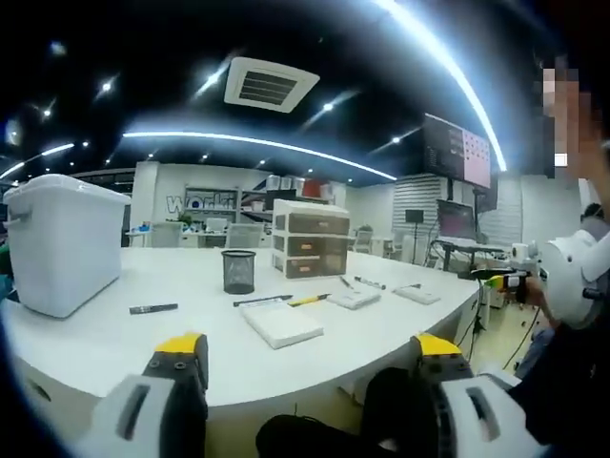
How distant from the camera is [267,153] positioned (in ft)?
15.048

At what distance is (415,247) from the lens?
4.844 m

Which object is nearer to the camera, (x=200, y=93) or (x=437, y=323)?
(x=437, y=323)

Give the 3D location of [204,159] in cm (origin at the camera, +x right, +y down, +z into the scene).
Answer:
(-280.1, -222.0, 455.2)

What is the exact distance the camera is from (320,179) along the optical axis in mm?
6291

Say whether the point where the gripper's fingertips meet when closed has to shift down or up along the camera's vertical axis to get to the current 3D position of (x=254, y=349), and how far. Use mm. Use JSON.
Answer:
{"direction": "down", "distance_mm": 98}

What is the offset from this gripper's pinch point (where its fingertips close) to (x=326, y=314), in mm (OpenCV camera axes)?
(38, 93, 261)

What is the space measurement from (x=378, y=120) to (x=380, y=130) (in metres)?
0.334

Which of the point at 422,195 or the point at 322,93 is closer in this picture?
the point at 322,93

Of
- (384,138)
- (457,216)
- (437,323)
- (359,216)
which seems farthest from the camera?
(359,216)

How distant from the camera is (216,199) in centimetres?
497.2

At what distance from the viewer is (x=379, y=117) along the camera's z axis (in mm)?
2718

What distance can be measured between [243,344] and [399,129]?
3876 millimetres

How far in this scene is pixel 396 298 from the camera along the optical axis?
0.484 m

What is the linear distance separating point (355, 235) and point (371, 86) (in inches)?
128.52

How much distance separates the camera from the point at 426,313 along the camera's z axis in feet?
1.241

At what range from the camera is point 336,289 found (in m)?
0.556

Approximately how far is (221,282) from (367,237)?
4158 mm

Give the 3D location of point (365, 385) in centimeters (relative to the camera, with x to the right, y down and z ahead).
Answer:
(29.7, 75.1, 83.2)

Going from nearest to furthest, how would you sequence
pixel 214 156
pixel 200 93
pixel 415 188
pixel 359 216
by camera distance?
pixel 200 93, pixel 214 156, pixel 415 188, pixel 359 216

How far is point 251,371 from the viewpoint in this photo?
0.644 feet

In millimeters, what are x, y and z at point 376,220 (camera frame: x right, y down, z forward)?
(2089, -678, 6009)

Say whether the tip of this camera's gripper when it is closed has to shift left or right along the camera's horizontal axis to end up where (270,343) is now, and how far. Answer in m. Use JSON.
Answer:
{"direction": "left", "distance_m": 0.053}

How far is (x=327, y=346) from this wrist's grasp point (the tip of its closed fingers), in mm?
177

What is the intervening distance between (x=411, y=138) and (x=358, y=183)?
3344 mm

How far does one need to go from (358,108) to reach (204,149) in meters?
3.623

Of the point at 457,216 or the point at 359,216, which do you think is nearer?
the point at 457,216
